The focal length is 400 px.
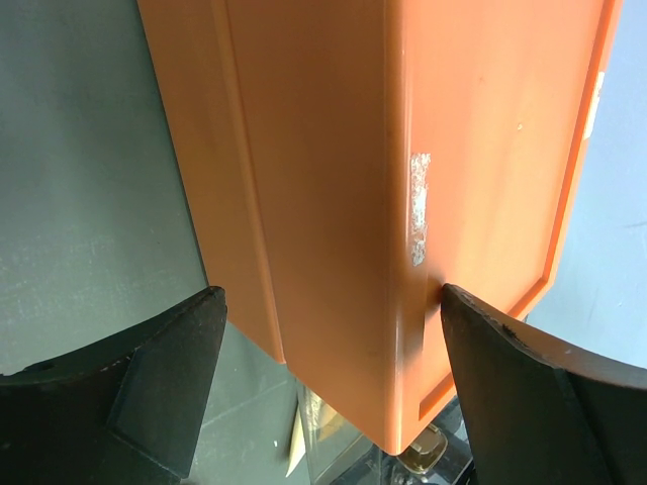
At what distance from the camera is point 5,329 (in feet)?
0.583

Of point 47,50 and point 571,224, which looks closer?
point 47,50

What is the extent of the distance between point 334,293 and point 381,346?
24 mm

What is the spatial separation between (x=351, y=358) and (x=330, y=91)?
9.1 centimetres

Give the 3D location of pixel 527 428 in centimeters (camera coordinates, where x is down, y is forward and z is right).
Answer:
(3.9, 8.2, 4.1)

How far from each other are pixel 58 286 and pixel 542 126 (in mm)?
232

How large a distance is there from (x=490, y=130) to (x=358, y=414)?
11.6cm

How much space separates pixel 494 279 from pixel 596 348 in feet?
2.229

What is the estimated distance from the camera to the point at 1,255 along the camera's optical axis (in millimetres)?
168

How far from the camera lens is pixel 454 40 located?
10.1 cm

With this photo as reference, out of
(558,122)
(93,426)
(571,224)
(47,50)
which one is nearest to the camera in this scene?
(93,426)

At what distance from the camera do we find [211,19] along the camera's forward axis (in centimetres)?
12.7

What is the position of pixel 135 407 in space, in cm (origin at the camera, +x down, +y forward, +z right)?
(3.5, 8.3, -4.1)

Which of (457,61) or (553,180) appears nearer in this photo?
(457,61)

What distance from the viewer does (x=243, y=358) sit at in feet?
0.939

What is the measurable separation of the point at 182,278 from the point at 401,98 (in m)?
0.182

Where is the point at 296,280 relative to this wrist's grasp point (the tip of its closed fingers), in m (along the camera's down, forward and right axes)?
(-0.005, 0.004, -0.013)

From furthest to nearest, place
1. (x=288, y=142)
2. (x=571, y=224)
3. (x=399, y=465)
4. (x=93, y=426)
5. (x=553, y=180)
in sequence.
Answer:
(x=571, y=224) → (x=399, y=465) → (x=553, y=180) → (x=288, y=142) → (x=93, y=426)

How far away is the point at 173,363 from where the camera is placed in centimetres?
10.2

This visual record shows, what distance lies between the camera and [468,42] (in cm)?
10.7

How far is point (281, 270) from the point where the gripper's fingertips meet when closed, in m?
0.024

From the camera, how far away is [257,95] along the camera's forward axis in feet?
0.422

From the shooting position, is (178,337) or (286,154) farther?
(286,154)

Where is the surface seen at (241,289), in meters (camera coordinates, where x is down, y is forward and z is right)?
(0.022, 0.190, -0.042)

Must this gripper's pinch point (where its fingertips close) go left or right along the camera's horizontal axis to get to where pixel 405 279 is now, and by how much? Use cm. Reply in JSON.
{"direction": "right", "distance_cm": 2.2}

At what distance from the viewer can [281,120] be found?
12.4cm

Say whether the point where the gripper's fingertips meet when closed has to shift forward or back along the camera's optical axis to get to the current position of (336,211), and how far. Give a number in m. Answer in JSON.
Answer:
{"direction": "back", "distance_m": 0.029}
